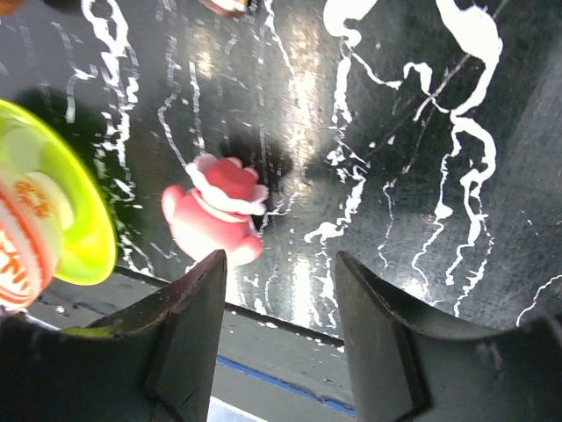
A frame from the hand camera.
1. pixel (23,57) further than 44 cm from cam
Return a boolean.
false
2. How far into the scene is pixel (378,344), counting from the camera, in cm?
8.2 cm
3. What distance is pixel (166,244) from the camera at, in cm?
24.2 cm
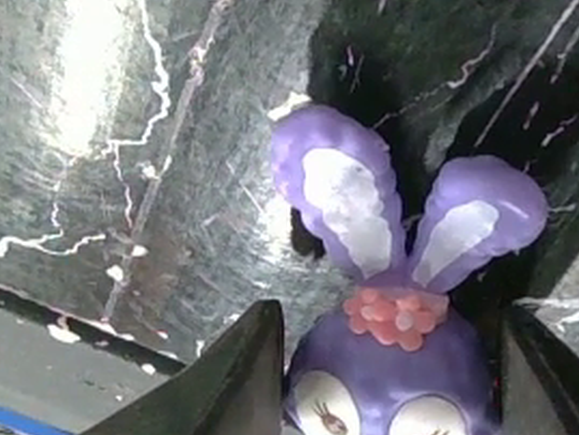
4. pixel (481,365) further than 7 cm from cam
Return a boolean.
true
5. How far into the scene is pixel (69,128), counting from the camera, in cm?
14.2 cm
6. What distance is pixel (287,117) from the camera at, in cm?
11.6 cm
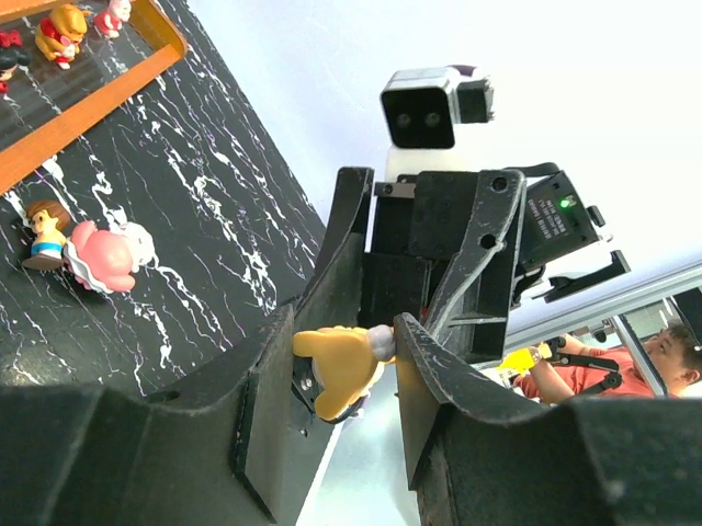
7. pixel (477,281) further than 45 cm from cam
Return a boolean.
false
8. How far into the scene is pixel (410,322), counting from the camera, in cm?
12.9 cm
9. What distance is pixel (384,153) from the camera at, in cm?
75.8 cm
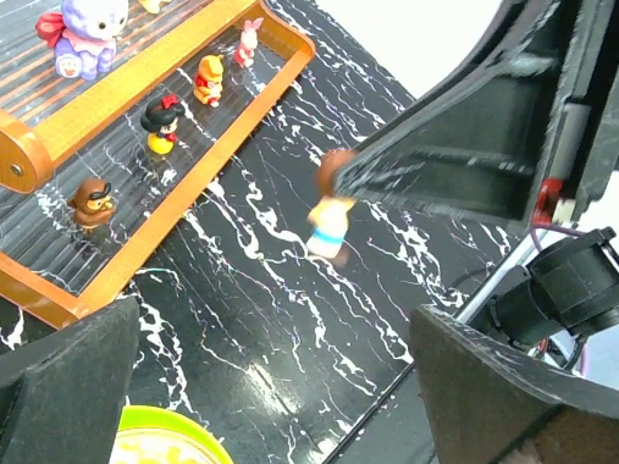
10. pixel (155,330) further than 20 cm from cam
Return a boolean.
true
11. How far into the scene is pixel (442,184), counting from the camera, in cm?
20.4 cm
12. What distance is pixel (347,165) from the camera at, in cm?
20.8 cm
